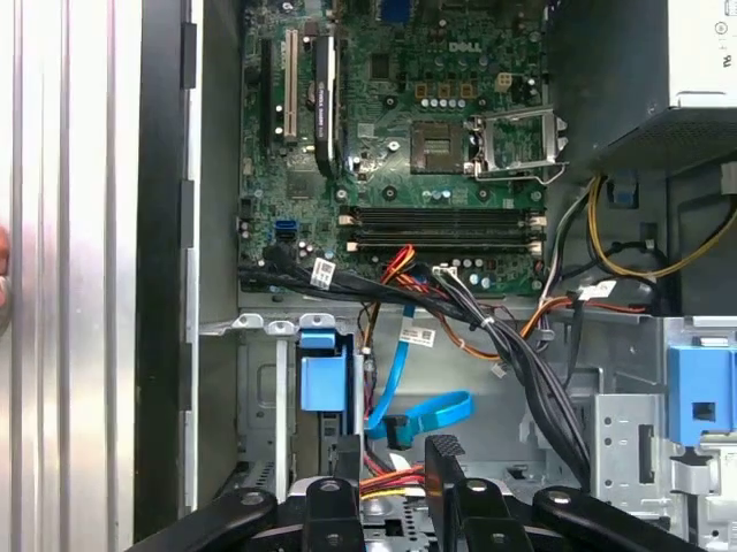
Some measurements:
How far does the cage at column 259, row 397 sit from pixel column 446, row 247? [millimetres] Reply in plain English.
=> The distance separating pixel column 446, row 247 and the cage at column 259, row 397 is roughly 195 millimetres.
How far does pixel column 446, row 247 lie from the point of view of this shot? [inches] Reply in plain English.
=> Pixel column 446, row 247 sits 14.1 inches from the camera.
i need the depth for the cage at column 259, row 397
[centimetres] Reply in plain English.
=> From the lens, the cage at column 259, row 397 is about 37.7 centimetres away.
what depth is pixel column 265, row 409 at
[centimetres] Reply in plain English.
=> Pixel column 265, row 409 sits 37.7 centimetres from the camera.
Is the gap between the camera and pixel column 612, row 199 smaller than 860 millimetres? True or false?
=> True
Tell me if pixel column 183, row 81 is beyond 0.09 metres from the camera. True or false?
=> True
